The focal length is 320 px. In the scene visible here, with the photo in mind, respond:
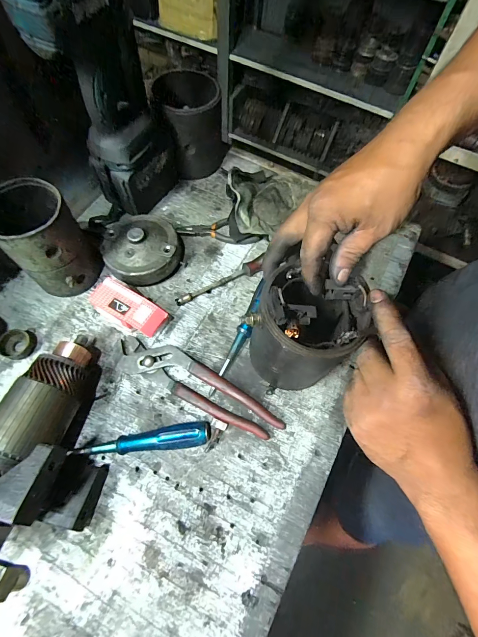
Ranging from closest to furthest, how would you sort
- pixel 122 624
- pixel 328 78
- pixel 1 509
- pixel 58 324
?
pixel 1 509 < pixel 122 624 < pixel 58 324 < pixel 328 78

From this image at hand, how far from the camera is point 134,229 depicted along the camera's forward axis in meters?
0.444

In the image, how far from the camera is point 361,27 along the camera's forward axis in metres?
1.047

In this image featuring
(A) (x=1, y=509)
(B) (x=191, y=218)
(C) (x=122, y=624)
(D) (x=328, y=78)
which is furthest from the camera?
(D) (x=328, y=78)

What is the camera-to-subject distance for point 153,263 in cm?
44.5

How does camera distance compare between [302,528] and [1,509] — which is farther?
[302,528]

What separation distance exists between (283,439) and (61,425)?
0.260 meters

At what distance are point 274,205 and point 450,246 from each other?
2.944 ft

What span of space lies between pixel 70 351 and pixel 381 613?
1.347 meters

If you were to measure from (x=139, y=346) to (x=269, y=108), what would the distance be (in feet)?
4.136

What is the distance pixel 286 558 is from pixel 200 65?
155.4cm

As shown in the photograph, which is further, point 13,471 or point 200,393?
point 200,393

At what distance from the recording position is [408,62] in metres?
1.005

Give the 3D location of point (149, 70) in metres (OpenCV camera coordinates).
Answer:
(-0.385, -1.070, 1.365)

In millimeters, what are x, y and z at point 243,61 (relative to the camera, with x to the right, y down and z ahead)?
(14, -890, 1095)

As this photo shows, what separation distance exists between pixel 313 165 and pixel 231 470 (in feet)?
4.419

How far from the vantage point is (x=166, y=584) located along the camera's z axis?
0.332 meters

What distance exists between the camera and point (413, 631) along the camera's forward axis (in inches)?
40.03

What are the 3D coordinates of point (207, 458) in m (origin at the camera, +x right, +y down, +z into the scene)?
(-0.038, 0.170, 0.382)

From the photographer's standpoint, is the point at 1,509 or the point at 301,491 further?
the point at 301,491

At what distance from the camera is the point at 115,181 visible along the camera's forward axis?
1.499 ft

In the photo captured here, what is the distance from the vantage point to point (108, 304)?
1.363 ft

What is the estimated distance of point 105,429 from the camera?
1.281 feet
